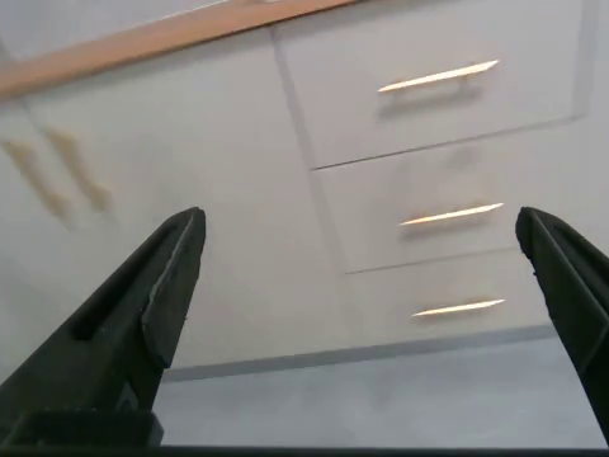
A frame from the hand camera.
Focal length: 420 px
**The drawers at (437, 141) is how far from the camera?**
approximately 60.6 cm

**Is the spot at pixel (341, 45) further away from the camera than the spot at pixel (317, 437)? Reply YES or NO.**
NO

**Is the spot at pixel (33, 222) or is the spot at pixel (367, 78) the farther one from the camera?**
the spot at pixel (33, 222)

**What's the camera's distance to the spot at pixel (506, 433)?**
approximately 75.5 cm

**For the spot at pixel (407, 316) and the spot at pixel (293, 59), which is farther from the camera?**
the spot at pixel (407, 316)

